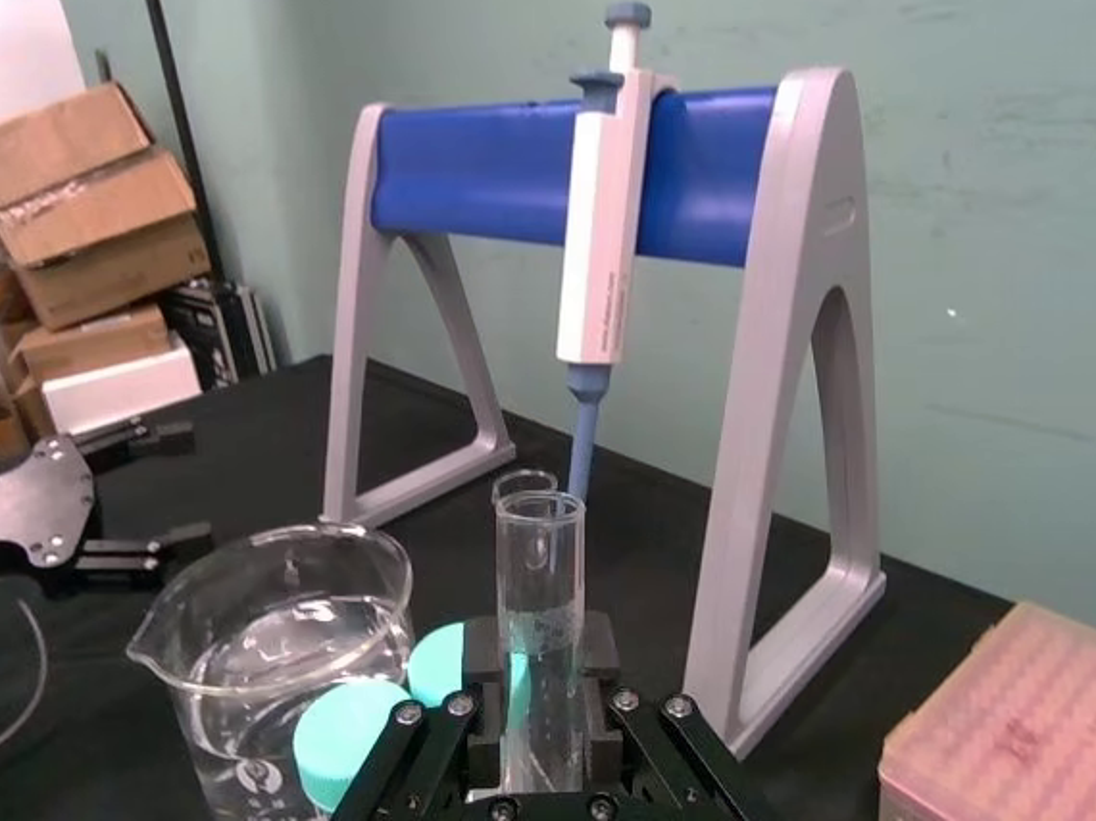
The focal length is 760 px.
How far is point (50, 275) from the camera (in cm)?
166.2
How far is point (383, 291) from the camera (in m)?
1.351
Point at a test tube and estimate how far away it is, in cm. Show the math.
Position in the image: (543, 675)
Edge pixels: (500, 641), (579, 641)
Size in the image = 579 − 500 = 79 px
Physical size ≈ 1.6 cm
Depth = focal length × physical size ÷ size in the image = 760 × 1.6 ÷ 79 = 15.4 cm
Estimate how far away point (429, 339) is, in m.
1.281
